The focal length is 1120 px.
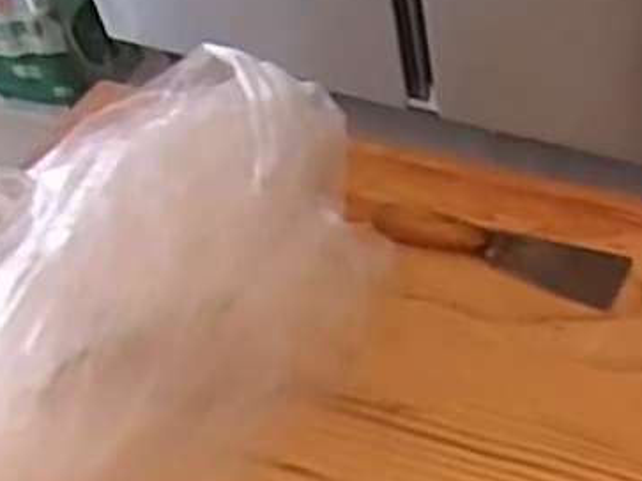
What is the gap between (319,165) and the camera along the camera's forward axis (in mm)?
739

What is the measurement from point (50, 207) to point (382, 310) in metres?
0.200

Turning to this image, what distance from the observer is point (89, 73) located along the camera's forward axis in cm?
190.0

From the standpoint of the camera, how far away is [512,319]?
2.187 ft

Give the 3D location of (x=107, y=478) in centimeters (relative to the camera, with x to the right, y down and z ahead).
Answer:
(-11.1, 12.7, 60.9)

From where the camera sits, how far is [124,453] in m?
0.618

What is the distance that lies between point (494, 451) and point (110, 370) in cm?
21.6

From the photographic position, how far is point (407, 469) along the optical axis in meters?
0.617

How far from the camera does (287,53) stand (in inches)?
92.93

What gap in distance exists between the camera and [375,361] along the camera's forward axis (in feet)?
2.162

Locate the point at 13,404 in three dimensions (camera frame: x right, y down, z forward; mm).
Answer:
(-158, 87, 615)

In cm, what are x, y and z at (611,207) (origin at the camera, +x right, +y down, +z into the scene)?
(19.1, -2.2, 72.5)

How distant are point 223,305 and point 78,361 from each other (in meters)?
0.085

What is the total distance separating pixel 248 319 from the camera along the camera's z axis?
2.166ft

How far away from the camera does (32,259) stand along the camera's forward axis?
657 millimetres
